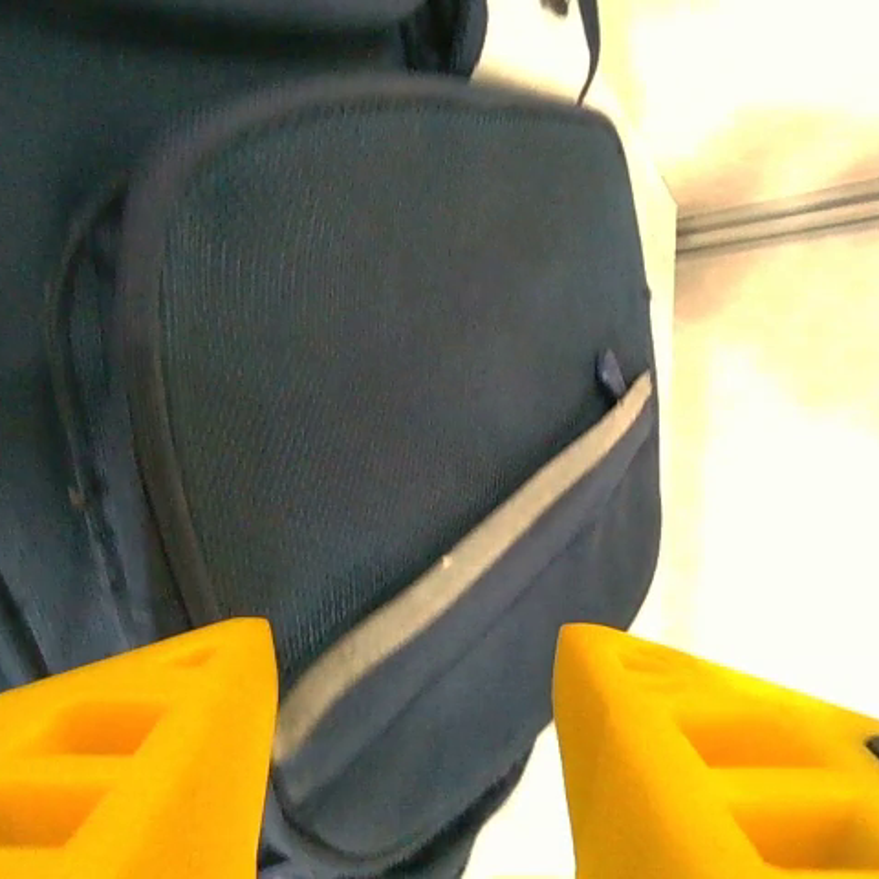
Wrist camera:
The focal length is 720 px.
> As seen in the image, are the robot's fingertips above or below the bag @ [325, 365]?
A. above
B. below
B
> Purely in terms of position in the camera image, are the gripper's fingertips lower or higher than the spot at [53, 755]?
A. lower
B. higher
B
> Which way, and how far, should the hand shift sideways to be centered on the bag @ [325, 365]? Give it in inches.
0.7 inches to the left
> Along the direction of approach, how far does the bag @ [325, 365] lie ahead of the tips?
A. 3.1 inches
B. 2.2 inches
B
